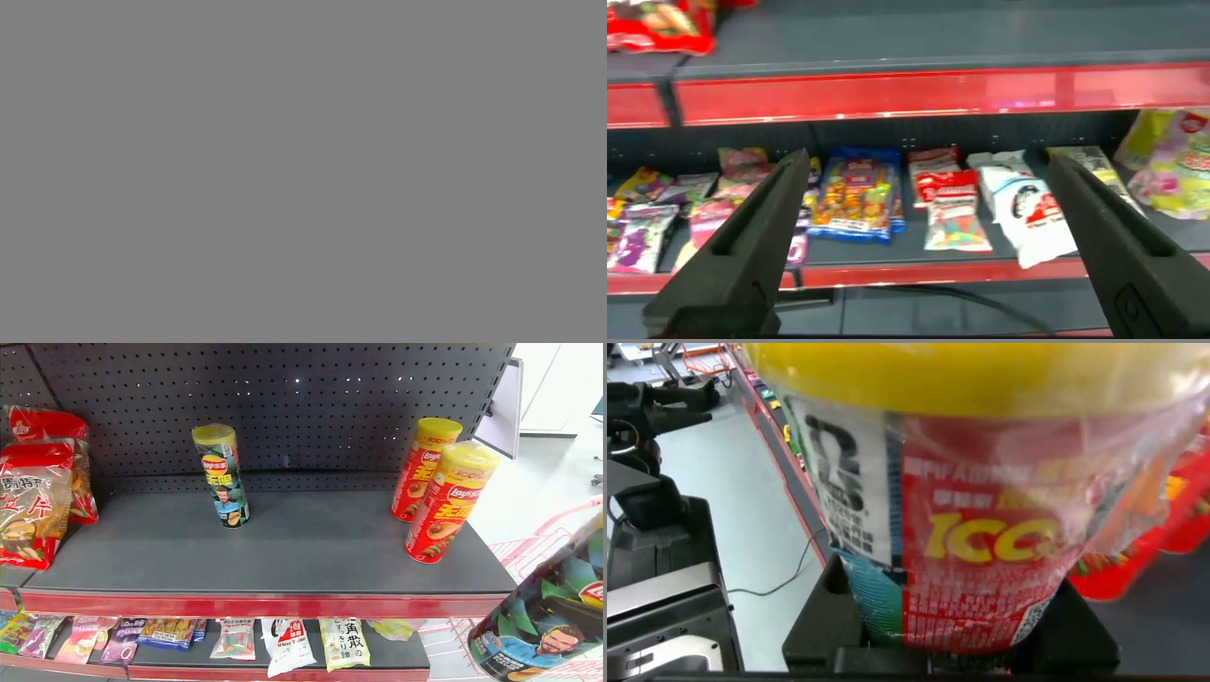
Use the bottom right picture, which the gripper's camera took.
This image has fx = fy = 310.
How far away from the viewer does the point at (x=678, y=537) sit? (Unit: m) 0.507 metres
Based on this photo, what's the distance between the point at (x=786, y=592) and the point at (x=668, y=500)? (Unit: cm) 94.1 centimetres
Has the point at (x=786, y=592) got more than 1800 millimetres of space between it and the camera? nope
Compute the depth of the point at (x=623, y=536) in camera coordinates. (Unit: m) 0.496 metres
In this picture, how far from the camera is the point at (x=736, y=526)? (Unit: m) 1.664 metres
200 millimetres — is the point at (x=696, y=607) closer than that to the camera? nope
